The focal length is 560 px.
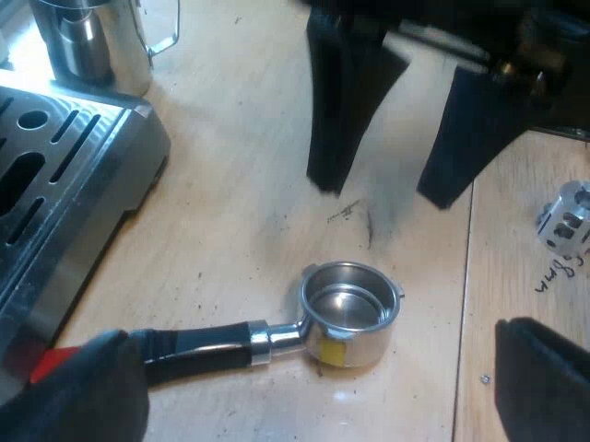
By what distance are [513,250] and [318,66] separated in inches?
9.09

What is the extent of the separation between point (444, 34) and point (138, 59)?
0.988 ft

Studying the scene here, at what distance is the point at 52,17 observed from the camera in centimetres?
40.4

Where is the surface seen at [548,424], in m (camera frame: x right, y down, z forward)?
(0.043, 0.033, 0.097)

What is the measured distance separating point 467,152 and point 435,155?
0.064ft

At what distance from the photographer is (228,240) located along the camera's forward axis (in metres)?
0.40

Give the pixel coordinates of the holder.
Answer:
(350, 318)

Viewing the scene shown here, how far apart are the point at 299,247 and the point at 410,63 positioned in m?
0.25

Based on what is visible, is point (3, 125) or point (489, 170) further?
point (489, 170)

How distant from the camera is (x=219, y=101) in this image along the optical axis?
49.2cm

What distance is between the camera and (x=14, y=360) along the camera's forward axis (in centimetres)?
28.9

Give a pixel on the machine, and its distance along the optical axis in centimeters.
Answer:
(64, 175), 34.7 centimeters

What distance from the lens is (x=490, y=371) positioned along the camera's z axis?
13.61 inches

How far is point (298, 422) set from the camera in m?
0.32

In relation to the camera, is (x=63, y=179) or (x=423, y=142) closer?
(x=63, y=179)

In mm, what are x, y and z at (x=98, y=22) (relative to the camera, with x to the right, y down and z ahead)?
(-149, -155, 411)

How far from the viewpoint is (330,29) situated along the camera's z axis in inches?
9.21

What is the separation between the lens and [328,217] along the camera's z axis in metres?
0.41

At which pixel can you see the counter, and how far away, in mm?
[230,166], 443 mm

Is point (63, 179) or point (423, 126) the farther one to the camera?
point (423, 126)
